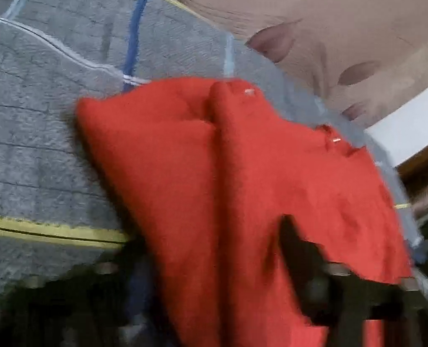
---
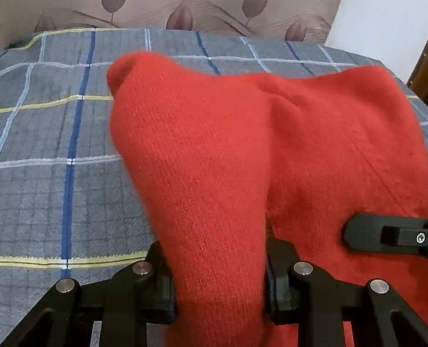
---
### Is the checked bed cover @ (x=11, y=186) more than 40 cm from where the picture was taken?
Nope

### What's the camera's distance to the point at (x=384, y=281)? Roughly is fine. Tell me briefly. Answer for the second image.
The point at (x=384, y=281) is at a depth of 7 cm.

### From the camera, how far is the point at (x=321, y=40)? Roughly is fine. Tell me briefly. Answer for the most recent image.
The depth at the point at (x=321, y=40) is 55 cm.

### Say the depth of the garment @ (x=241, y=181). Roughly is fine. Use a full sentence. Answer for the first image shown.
The garment @ (x=241, y=181) has a depth from the camera of 12 cm.

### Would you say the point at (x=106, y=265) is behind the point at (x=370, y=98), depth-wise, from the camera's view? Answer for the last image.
Yep

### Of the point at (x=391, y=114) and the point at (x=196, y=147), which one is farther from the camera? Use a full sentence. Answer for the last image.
When the point at (x=196, y=147) and the point at (x=391, y=114) are compared by camera distance, the farther is the point at (x=391, y=114).

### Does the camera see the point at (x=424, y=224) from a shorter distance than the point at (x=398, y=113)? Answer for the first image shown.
Nope

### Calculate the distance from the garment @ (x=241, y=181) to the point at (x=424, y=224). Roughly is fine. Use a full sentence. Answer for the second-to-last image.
Measured point to point, the garment @ (x=241, y=181) and the point at (x=424, y=224) are 169 cm apart.

